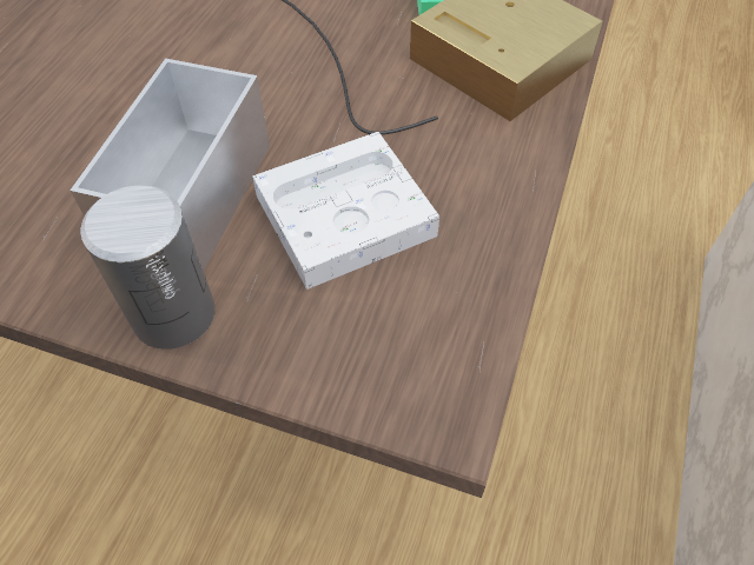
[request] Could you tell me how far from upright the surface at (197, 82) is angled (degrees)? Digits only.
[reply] 0
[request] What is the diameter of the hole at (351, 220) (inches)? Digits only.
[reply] 1.2
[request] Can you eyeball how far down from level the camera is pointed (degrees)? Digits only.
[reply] 55
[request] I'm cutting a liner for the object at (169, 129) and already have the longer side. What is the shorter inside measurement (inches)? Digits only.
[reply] 3.1
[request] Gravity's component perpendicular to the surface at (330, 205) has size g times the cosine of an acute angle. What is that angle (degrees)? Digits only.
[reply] 0
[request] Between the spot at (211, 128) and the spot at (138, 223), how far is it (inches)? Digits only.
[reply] 9.3
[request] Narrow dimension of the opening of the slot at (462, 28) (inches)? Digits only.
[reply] 0.7
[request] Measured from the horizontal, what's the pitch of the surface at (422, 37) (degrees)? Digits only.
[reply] 90
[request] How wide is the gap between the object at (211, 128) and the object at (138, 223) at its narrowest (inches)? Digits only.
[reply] 0.2
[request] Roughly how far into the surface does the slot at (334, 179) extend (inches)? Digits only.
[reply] 0.6
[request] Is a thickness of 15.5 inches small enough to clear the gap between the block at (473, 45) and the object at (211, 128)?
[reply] No
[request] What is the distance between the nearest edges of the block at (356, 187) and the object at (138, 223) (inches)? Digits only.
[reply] 2.8
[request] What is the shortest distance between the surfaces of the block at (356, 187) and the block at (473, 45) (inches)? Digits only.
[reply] 4.8
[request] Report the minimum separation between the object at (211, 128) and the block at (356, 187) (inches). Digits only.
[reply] 0.5
